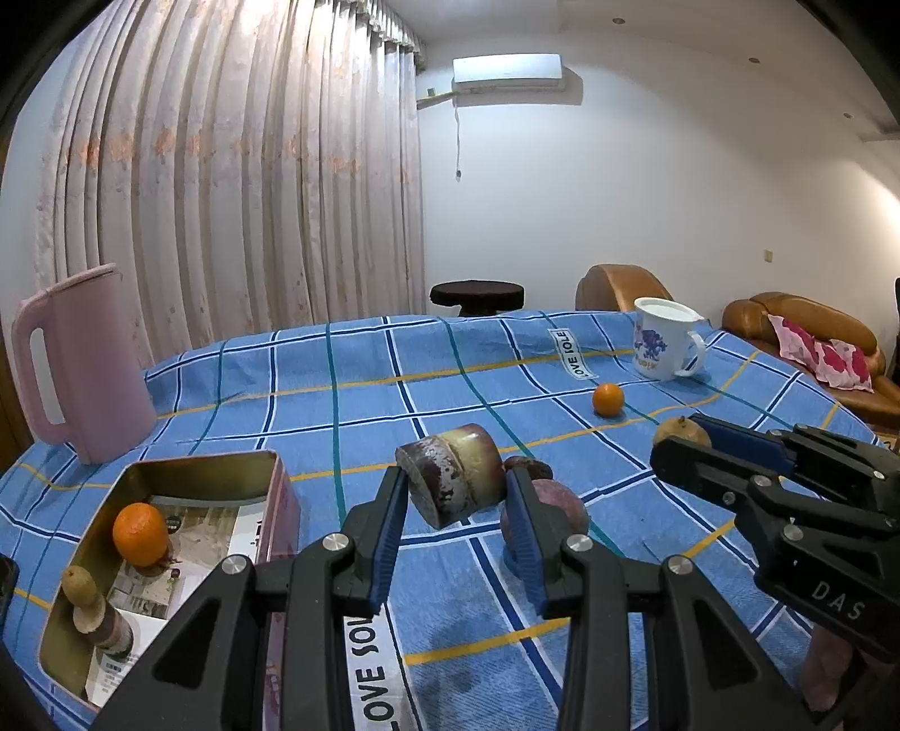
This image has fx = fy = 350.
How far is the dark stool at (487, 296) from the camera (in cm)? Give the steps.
Real size ≈ 59.2 cm
Edge pixels: (431, 300), (524, 295)
Apparent size = √((524 − 431)² + (300 − 295)²) = 93 px
Depth = focal length × real size ÷ apparent size = 350 × 59.2 ÷ 93 = 222.8 cm
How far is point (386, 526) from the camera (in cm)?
8.8
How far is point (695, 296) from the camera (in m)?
2.152
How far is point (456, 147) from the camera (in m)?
2.184
